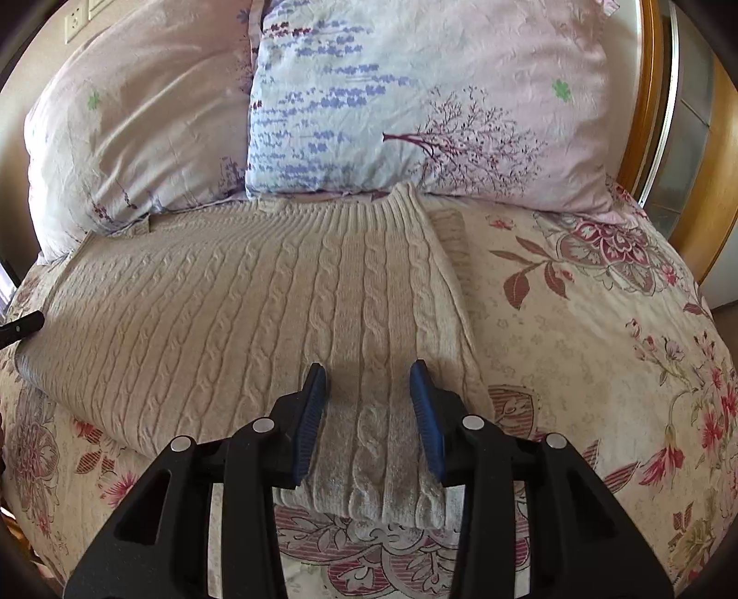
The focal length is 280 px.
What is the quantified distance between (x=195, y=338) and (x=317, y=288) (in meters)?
0.07

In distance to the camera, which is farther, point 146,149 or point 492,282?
point 146,149

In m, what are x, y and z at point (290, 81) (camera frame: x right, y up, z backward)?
(-0.072, 0.200, -0.197)

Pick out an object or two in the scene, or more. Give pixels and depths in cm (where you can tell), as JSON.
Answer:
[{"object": "wall socket", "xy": [74, 23]}, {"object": "blue-printed pillow", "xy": [415, 92], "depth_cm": 18.6}, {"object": "sweater", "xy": [207, 300], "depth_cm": 15.5}]

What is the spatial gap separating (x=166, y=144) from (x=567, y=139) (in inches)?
16.00

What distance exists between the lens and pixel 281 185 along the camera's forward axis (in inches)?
10.15

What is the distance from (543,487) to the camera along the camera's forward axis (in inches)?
2.01

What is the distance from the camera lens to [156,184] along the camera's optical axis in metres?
0.24

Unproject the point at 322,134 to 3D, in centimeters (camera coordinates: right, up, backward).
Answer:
(-4.1, 14.4, -21.7)

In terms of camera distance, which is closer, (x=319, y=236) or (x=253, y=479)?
(x=253, y=479)

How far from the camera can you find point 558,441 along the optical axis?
0.201 ft

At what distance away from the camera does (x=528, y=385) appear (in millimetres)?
132

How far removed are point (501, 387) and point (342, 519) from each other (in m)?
0.10

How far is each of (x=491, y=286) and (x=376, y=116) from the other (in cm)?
16.4

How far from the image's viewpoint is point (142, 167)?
0.735ft

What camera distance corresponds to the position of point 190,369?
12.3 cm

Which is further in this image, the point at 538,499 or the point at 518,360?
the point at 518,360

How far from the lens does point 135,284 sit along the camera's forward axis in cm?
17.1
